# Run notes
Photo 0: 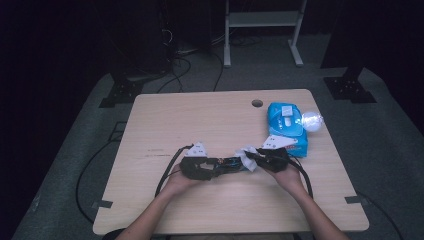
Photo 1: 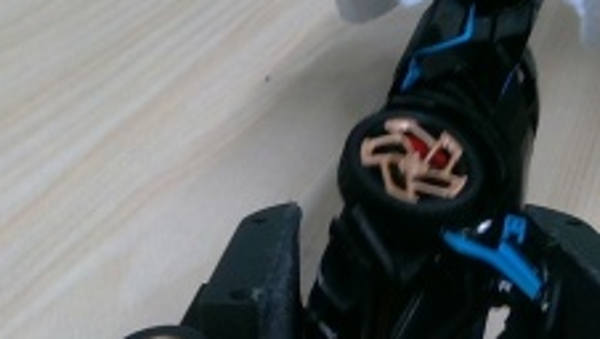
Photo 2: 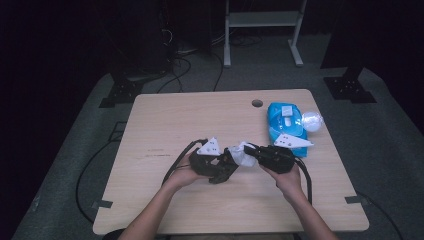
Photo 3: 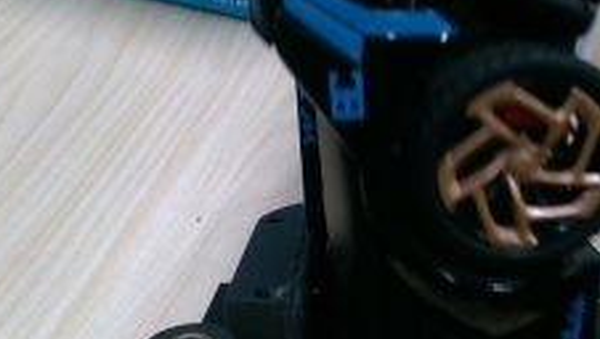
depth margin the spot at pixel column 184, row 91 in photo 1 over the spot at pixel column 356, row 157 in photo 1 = 10 centimeters
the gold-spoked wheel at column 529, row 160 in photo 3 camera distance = 6 centimeters
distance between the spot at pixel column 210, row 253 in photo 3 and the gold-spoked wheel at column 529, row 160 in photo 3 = 16 centimeters
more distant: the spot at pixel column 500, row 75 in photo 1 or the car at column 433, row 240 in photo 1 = The spot at pixel column 500, row 75 in photo 1
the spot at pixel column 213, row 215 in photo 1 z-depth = 16 centimeters
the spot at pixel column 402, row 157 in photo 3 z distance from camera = 6 centimeters
